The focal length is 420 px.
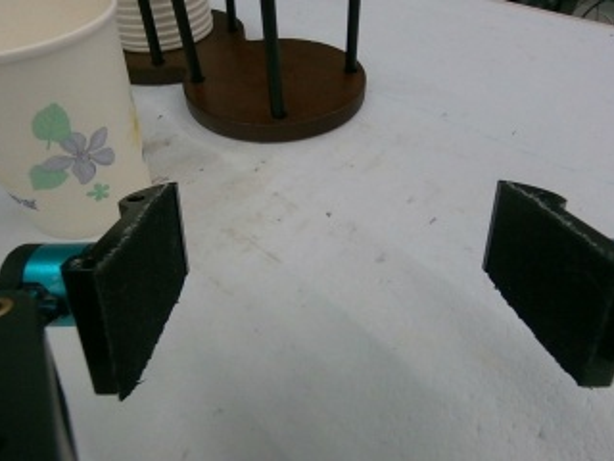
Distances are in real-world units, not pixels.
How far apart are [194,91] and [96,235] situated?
10.4cm

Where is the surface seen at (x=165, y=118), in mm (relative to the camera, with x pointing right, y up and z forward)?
(-80, 64, 235)

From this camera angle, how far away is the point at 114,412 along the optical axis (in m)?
0.12

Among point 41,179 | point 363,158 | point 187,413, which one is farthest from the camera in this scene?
point 363,158

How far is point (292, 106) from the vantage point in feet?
0.73

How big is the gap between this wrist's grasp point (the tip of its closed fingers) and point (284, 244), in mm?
60

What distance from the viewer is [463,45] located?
30.2cm

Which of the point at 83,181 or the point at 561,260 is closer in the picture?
the point at 561,260

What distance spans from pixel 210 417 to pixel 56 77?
11.2 centimetres

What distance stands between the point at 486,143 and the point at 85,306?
0.679ft

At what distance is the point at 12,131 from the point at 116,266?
0.294 feet

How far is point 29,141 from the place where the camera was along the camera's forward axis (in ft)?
0.44

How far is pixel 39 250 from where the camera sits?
0.262 feet

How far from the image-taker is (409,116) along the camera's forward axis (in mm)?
236

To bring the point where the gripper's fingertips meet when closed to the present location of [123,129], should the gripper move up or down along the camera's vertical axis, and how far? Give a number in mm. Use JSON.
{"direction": "up", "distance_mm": 44}

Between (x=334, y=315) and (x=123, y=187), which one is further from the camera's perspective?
(x=123, y=187)

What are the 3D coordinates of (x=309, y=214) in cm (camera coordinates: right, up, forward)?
(0.1, 0.7, 18.2)

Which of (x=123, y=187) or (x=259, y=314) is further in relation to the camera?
(x=123, y=187)

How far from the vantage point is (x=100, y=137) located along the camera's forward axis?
14.7 cm

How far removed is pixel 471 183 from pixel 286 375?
0.409 feet

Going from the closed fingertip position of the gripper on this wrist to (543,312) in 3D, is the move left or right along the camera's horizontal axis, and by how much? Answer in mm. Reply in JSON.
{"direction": "right", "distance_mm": 43}

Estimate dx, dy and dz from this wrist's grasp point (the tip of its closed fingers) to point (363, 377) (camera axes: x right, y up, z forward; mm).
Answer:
(10, -40, 19)

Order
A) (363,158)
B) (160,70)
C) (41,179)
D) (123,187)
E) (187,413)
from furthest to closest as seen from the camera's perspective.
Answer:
1. (160,70)
2. (363,158)
3. (123,187)
4. (41,179)
5. (187,413)

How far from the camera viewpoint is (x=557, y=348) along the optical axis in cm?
8.5

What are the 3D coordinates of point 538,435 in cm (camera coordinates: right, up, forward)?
(6.7, -5.9, 12.0)

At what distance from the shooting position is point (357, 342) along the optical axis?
140 millimetres

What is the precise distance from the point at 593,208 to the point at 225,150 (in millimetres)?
174
